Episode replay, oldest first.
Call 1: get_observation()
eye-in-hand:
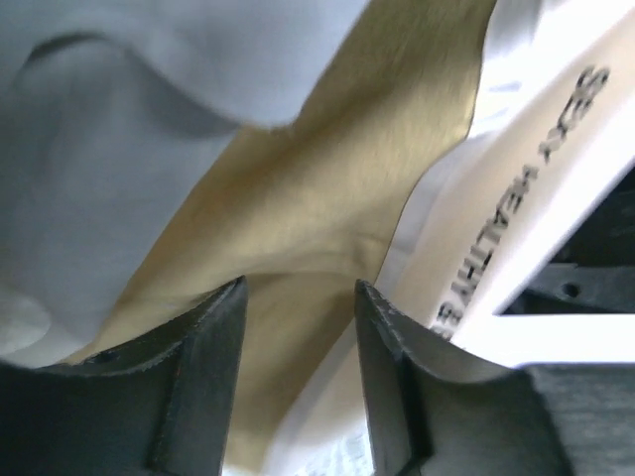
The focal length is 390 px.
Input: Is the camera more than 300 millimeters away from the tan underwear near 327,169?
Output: nope
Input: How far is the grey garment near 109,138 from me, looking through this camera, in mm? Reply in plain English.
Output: Maybe 104 millimeters.
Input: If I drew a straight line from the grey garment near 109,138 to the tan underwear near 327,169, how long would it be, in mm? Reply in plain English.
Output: Looks like 64 millimeters.
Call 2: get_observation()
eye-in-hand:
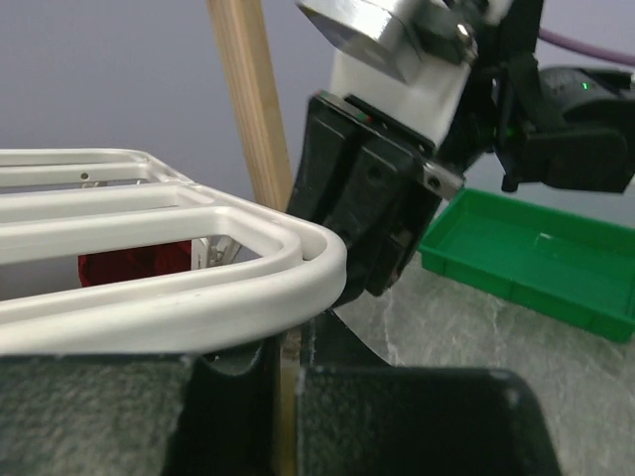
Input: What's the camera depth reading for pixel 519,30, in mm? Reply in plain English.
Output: It's about 202 millimeters away.
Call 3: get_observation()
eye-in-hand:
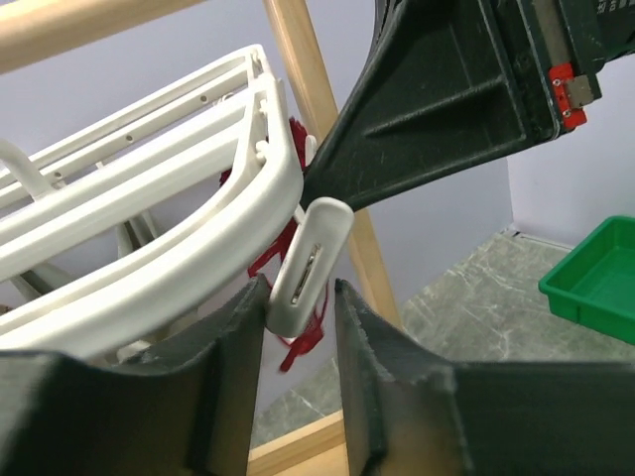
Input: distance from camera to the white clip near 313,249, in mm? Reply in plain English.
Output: It's 132 millimeters away.
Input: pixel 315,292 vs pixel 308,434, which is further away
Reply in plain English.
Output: That's pixel 308,434.
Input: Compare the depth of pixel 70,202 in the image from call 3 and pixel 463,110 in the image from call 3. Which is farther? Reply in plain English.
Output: Pixel 70,202 in the image from call 3 is farther.
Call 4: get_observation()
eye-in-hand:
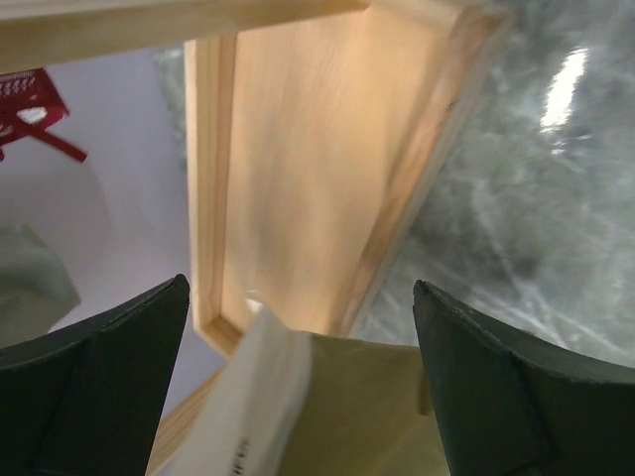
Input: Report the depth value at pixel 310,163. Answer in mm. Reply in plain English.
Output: 374 millimeters from the camera.
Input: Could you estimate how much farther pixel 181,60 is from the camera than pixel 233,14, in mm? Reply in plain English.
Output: I'd say 243 millimeters.
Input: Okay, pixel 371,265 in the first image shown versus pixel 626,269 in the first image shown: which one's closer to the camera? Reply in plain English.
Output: The nearer one is pixel 371,265 in the first image shown.
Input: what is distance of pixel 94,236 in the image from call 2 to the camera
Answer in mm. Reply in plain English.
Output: Maybe 143 millimeters.
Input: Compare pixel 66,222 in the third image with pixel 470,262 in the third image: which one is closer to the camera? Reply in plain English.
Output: I'd say pixel 66,222 in the third image.
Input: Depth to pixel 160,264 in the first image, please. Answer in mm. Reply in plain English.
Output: The camera is 132 millimeters from pixel 160,264 in the first image.
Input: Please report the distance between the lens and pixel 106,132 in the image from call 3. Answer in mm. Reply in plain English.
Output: 322 millimeters from the camera.
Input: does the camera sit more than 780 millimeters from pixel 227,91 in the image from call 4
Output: nope
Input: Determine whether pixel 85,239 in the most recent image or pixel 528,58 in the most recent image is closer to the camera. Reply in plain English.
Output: It's pixel 528,58 in the most recent image.
